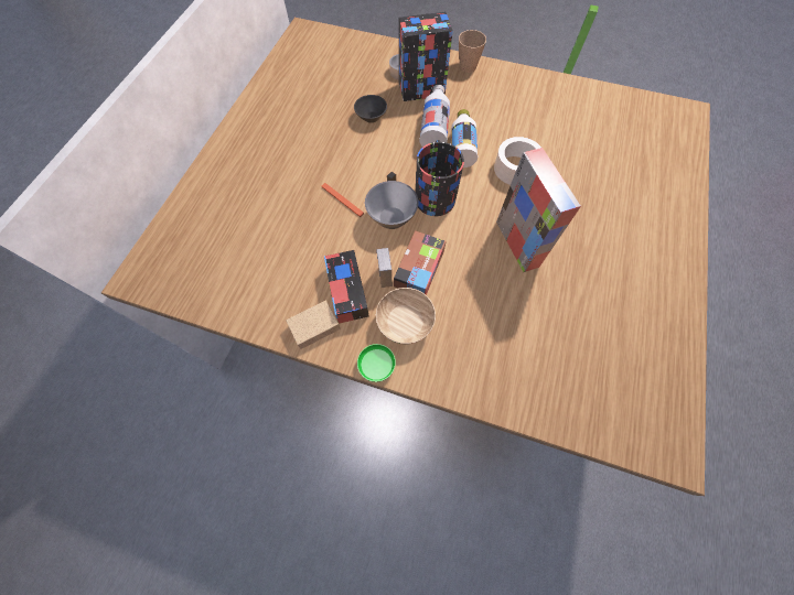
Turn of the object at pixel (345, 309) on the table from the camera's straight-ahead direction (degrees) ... 13°
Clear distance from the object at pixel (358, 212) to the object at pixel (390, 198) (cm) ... 3 centimeters
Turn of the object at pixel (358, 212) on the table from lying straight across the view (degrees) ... 42°
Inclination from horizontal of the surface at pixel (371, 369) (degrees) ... 1°
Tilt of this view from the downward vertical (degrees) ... 24°
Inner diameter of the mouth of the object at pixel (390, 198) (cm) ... 10 centimeters
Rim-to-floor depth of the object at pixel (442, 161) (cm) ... 12 centimeters
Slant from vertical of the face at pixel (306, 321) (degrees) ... 90°
